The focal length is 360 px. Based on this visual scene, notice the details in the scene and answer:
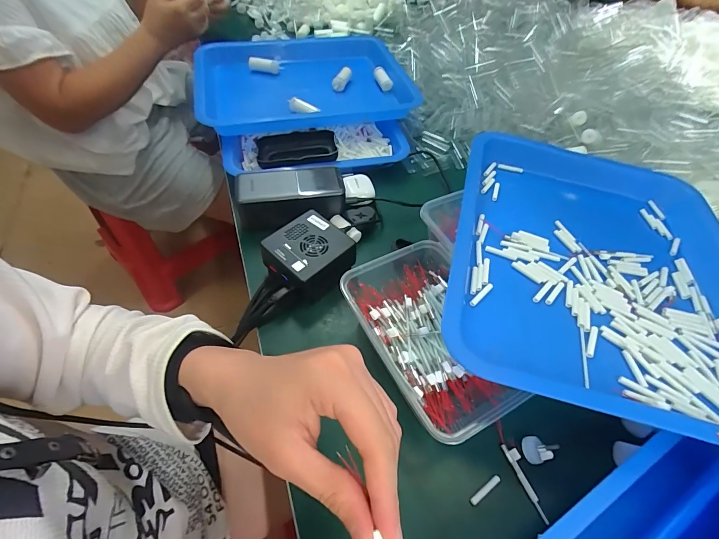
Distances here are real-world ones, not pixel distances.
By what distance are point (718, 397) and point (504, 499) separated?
0.176 m

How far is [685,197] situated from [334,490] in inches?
19.08

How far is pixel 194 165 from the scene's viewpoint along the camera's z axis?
2.733 feet

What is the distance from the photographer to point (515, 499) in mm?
284

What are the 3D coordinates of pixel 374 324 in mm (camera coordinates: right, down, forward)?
(14, 50, 324)

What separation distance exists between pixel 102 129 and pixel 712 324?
98.1cm

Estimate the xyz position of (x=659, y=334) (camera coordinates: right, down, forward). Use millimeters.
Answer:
(251, 54, 298)

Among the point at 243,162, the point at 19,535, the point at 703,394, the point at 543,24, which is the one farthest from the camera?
the point at 543,24

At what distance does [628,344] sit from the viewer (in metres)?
0.290

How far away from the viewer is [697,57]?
681 millimetres

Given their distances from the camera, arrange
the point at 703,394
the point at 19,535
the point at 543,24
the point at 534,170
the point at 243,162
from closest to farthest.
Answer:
1. the point at 19,535
2. the point at 703,394
3. the point at 534,170
4. the point at 243,162
5. the point at 543,24

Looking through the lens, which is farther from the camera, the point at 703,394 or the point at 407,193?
the point at 407,193

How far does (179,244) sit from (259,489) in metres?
0.952

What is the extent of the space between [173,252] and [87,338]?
1035 mm

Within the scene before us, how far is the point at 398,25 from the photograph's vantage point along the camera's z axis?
2.702 feet

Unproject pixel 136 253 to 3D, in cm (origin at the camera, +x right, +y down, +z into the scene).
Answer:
(-74.6, -5.3, 119.4)

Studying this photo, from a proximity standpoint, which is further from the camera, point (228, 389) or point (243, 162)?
point (243, 162)

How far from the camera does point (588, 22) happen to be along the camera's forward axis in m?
0.775

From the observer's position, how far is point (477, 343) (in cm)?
26.3

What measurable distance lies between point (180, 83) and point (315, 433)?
996 millimetres

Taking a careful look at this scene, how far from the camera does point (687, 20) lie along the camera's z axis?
2.351ft

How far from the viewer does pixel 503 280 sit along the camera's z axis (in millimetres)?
331

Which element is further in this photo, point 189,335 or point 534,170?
point 534,170
